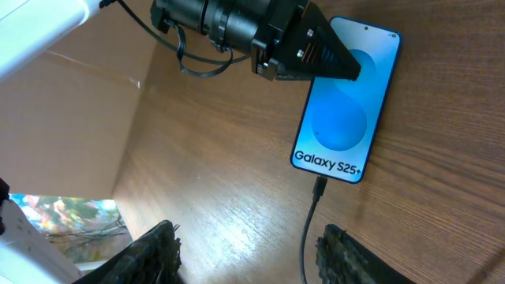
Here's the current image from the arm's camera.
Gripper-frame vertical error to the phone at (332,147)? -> Down by 4.0 cm
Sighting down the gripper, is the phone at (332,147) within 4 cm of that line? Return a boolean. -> False
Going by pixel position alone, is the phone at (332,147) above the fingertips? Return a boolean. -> True
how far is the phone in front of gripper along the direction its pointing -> 15.8 cm
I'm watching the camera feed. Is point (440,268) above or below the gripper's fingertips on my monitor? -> Below
